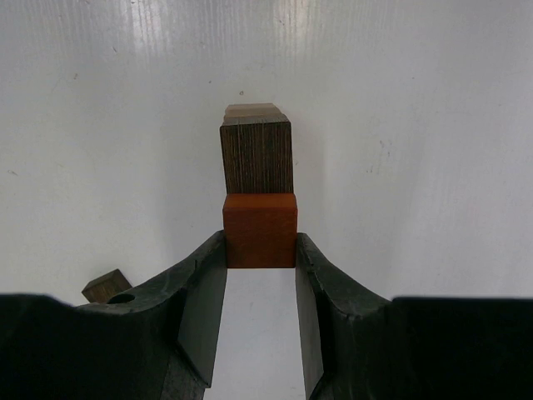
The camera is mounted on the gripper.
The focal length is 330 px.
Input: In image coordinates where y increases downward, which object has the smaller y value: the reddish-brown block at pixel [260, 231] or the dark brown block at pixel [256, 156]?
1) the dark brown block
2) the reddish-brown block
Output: 1) the dark brown block
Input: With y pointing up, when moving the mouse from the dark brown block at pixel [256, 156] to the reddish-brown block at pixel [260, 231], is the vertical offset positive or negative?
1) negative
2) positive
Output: 1) negative
